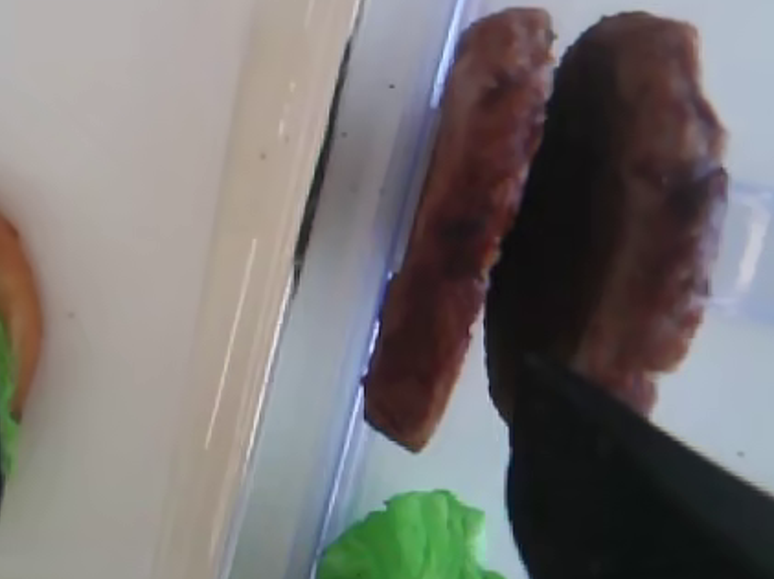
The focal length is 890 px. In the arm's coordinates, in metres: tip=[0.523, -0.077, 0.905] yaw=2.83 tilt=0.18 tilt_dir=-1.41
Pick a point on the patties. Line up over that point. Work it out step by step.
Patties: at (453, 221)
Spot straight below the gripper: (287, 236)
Error right in the picture ≈ 0.030 m
Error up in the picture ≈ 0.022 m
Picture right, in the arm's axes = (cos(yaw), sin(yaw)) = (cos(2.83), sin(2.83)) = (-0.952, 0.307)
Picture up, in the arm's axes = (-sin(yaw), cos(yaw)) = (-0.307, -0.952)
Move = error right * picture right + error up * picture up = 0.030 * (-0.952, 0.307) + 0.022 * (-0.307, -0.952) = (-0.035, -0.012) m
New position = tip + move = (0.523, -0.077) + (-0.035, -0.012) = (0.488, -0.089) m
Distance to move = sqrt((-0.035)^2 + (-0.012)^2) = 0.037 m
Lined up to begin with (within 0.02 m)? 0.037 >= 0.02, so no
